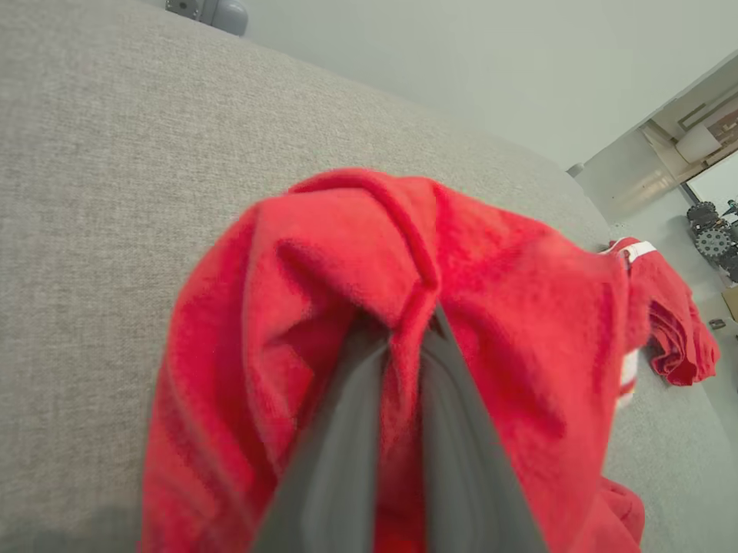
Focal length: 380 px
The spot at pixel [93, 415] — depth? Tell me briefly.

Approximately 11.1 cm.

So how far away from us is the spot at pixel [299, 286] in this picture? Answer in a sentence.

The camera is 7.4 cm from the spot at pixel [299, 286].

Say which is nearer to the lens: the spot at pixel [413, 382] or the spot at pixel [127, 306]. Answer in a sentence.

I'd say the spot at pixel [413, 382].

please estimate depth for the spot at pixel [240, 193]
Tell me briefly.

Somewhere near 17.7 cm.

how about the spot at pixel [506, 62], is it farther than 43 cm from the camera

yep

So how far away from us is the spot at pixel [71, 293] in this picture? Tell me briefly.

Somewhere near 12.2 cm.

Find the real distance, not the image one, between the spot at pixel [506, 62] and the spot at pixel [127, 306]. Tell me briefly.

Straight line: 76.2 cm.

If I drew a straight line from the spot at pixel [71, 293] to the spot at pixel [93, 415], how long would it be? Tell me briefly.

Approximately 4.0 cm.

